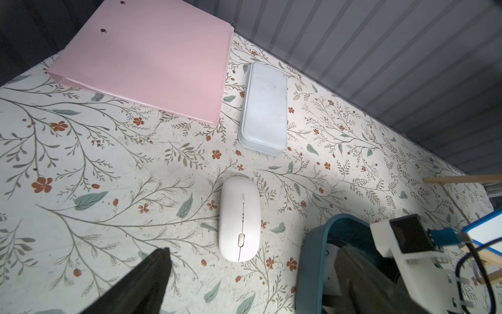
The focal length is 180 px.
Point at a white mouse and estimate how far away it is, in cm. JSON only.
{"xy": [238, 218], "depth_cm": 23.6}
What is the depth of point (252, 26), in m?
0.473
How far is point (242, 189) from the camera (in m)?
0.255
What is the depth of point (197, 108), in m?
0.316
